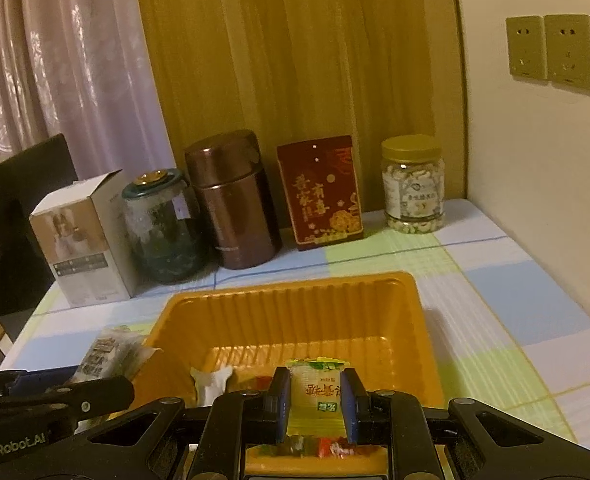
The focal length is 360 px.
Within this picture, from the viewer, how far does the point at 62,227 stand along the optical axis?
18.38 inches

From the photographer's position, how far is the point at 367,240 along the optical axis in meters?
0.551

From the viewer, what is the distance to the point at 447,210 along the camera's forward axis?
59.8cm

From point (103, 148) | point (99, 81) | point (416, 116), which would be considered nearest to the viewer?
point (416, 116)

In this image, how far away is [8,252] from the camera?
68.4 centimetres

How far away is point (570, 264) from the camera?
1.156ft

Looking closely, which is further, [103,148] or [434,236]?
[103,148]

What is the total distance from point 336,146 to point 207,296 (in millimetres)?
263

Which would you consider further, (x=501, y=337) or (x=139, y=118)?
(x=139, y=118)

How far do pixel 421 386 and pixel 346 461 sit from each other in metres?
0.083

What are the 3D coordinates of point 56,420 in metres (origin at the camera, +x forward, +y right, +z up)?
(0.105, -0.095, -0.065)

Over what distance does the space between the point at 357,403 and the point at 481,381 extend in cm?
26.2

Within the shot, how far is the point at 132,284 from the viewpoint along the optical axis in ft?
1.783

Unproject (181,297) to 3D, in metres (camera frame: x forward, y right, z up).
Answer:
(0.395, -0.129, -0.063)

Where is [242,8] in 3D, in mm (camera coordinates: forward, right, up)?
(471, -83, 357)

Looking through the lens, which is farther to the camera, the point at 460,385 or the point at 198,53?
the point at 198,53

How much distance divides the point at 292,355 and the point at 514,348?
23.5cm

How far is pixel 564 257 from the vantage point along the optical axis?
367 millimetres

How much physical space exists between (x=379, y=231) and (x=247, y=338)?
0.285 meters

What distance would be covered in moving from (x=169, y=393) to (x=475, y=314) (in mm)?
338

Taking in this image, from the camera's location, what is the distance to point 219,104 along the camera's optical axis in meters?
0.538

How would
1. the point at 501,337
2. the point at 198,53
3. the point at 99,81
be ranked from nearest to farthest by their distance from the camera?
the point at 501,337 < the point at 198,53 < the point at 99,81

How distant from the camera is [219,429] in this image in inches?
2.75
